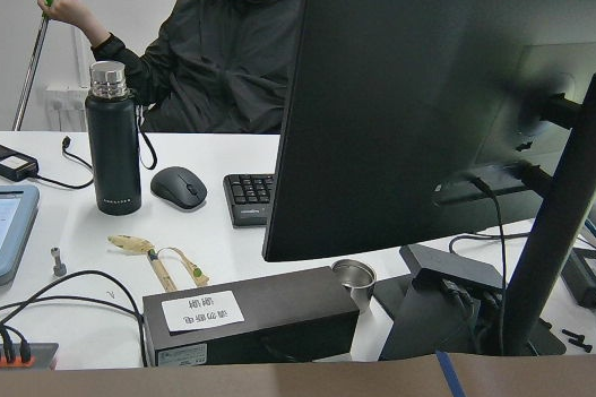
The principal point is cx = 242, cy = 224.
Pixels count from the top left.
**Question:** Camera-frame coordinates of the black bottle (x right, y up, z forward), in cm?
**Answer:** (-18.4, 16.9, 72.2)

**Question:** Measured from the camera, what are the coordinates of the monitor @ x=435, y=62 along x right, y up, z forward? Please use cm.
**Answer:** (16.0, 13.4, 43.2)

